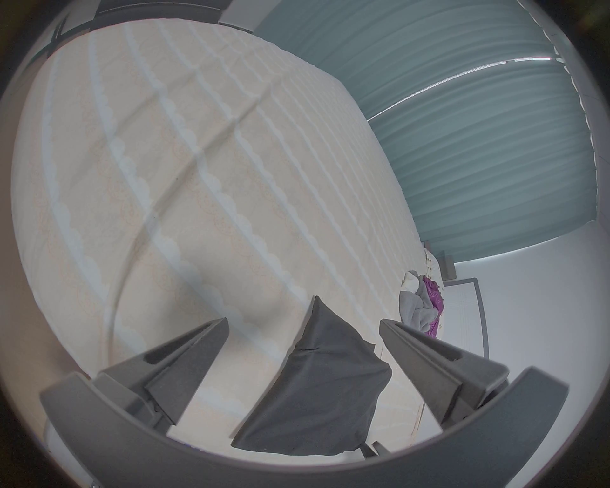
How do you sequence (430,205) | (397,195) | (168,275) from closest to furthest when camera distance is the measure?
(168,275) < (397,195) < (430,205)

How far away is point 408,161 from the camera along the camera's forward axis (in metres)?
1.18

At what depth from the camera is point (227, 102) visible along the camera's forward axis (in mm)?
185

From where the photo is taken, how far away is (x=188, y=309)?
0.394 feet

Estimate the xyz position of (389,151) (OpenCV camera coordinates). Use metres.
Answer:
(0.734, -0.809, 1.218)

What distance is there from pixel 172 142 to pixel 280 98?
0.27 meters

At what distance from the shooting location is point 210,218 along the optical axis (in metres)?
0.15

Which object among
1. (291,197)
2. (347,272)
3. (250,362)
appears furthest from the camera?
(347,272)

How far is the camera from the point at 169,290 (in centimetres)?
11.2

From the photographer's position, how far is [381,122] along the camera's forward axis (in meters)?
1.10

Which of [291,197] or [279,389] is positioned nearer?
[279,389]

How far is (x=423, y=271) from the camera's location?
3.231 feet

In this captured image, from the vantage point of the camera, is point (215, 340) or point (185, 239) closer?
point (215, 340)

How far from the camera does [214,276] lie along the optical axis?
0.474 ft

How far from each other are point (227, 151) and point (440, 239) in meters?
1.98

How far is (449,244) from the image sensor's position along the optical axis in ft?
4.58

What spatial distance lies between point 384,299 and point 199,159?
488 mm

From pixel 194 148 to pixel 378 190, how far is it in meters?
0.60

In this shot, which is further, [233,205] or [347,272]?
[347,272]

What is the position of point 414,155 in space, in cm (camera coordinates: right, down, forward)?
(92.7, -75.3, 112.7)

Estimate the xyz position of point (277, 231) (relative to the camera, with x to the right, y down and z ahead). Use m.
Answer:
(-0.035, -0.016, 0.210)

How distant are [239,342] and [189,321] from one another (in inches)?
2.09

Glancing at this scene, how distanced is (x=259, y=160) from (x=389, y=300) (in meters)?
0.47
